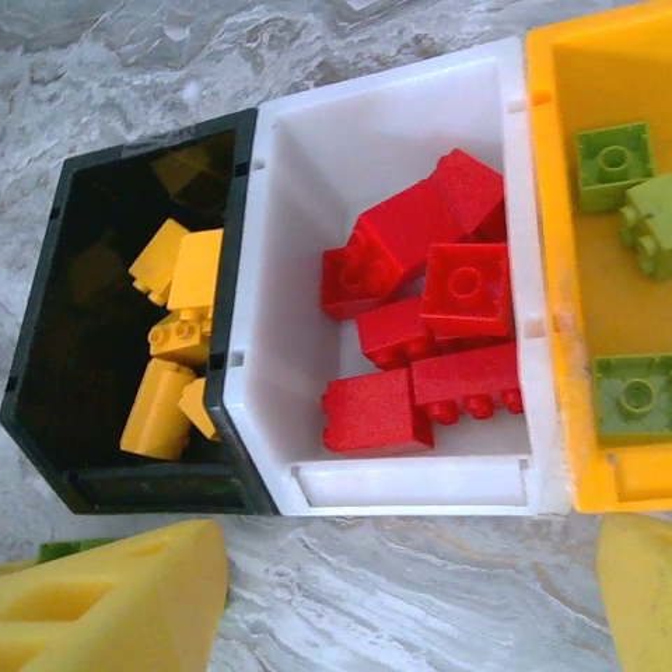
Tapping the orange-yellow bin at pixel (557,280) on its right edge sends it which way, away from the centre or toward the centre of the image? Answer in JSON.
Answer: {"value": "toward the centre"}
Viewed in portrait after a clockwise quarter-turn, does the orange-yellow bin at pixel (557,280) lie toward the top or bottom? Answer in JSON.
Answer: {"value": "bottom"}
